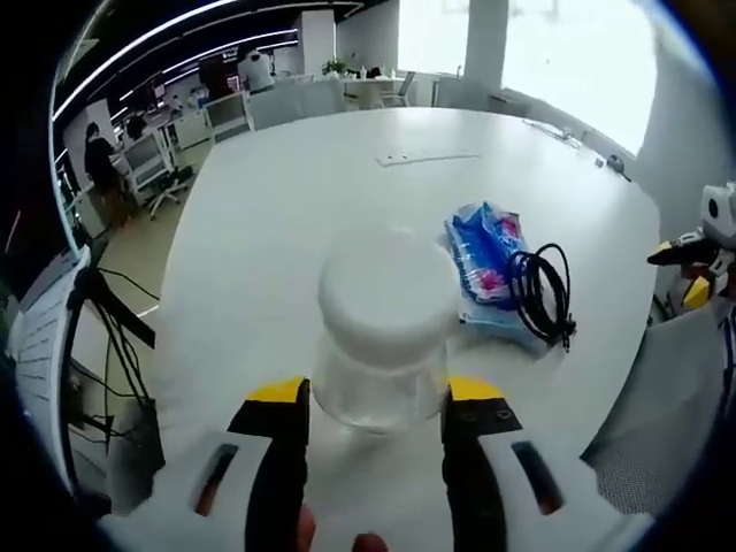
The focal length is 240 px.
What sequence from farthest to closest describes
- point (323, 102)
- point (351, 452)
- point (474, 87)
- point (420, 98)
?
point (420, 98), point (474, 87), point (323, 102), point (351, 452)

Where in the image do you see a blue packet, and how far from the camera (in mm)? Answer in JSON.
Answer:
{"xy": [490, 259], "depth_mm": 264}

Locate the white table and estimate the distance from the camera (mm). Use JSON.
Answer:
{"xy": [288, 207], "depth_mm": 378}

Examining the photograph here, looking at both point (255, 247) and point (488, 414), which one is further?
point (255, 247)

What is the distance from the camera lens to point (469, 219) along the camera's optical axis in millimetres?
302

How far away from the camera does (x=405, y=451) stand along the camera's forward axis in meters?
0.160

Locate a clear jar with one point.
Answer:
(378, 385)

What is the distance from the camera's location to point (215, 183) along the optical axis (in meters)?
0.468

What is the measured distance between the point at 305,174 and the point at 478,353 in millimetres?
448

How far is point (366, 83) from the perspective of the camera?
2806mm

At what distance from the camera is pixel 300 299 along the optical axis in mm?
259

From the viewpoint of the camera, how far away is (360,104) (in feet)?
11.491

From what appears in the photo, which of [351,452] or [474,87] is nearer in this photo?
[351,452]

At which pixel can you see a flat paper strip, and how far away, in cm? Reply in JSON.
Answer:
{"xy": [424, 158], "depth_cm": 51.1}

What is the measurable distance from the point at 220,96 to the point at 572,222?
290.3 cm

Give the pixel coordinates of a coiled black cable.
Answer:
(541,292)

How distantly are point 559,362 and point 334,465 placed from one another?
9.90 inches

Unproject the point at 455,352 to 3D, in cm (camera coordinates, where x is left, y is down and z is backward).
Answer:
(-7.8, 7.6, -21.9)

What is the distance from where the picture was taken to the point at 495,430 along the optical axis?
0.061 m

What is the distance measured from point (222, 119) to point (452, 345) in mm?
2542

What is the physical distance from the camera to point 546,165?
597 millimetres

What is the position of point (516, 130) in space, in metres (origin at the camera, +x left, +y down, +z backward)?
(-0.702, -0.717, -0.899)
